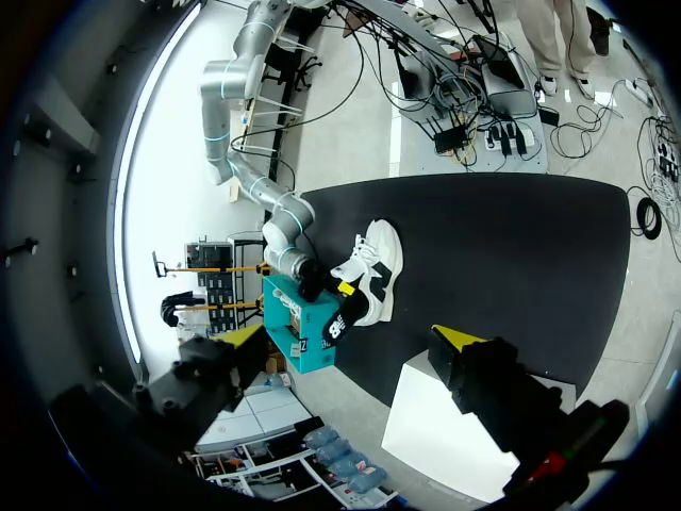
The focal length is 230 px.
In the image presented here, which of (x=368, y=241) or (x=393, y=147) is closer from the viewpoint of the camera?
(x=368, y=241)

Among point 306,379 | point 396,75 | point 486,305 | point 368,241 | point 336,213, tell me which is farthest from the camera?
point 306,379

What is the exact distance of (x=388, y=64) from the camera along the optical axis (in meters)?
1.46

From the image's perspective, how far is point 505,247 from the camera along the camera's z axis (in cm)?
36.4

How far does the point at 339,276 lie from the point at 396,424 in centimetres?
38.7

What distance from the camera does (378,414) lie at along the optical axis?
1.64 m

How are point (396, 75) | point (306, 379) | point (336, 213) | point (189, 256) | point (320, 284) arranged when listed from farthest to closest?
point (306, 379) > point (189, 256) > point (396, 75) > point (336, 213) > point (320, 284)

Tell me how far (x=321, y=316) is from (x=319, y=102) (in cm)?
269.2

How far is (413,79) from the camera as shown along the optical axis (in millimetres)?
947

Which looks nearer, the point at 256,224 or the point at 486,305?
the point at 486,305

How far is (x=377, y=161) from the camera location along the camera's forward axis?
1.68 meters

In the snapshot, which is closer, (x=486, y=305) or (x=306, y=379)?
(x=486, y=305)

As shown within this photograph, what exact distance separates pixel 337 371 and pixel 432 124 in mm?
2332

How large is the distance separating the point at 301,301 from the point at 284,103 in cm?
381.4

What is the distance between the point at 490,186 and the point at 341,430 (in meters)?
2.90

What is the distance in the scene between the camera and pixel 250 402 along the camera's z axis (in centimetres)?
257.2

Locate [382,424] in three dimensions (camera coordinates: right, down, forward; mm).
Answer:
(343, 1607, 1593)

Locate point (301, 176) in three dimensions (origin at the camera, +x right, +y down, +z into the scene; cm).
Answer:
(-55.8, -94.8, 272.4)

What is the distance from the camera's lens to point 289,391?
9.997 feet

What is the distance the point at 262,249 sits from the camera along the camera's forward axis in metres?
3.48

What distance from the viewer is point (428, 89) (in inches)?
35.63

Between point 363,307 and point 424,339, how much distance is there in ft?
0.59

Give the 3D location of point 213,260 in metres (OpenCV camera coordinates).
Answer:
(-1.779, 0.134, 2.650)
